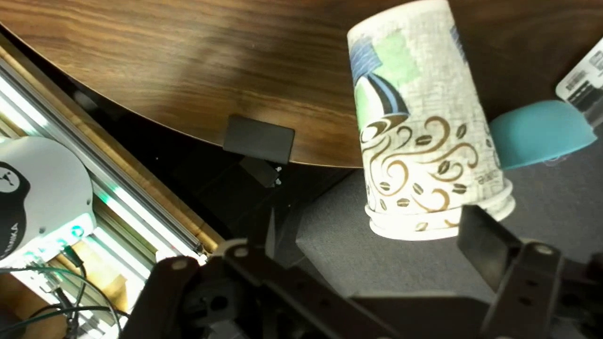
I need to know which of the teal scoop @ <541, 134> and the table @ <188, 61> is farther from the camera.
The table
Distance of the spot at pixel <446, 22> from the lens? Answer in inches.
7.2 inches
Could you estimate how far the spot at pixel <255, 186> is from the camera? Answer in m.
1.297 meters
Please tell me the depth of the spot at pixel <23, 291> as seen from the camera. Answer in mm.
523 millimeters
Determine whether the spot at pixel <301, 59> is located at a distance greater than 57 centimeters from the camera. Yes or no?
No
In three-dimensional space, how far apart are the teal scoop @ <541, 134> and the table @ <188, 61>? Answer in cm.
22.8 centimeters
